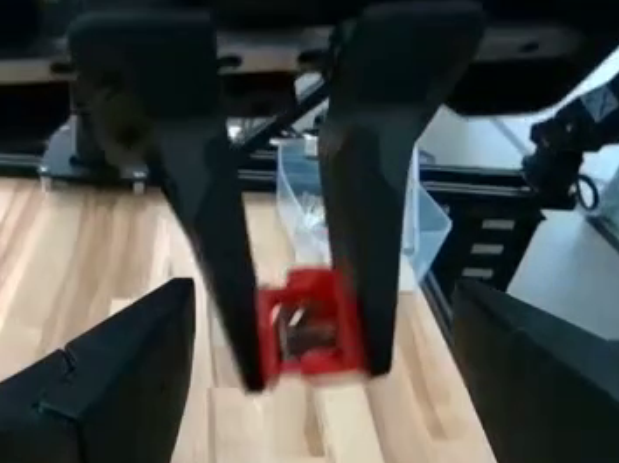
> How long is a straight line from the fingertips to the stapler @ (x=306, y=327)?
approx. 8 mm
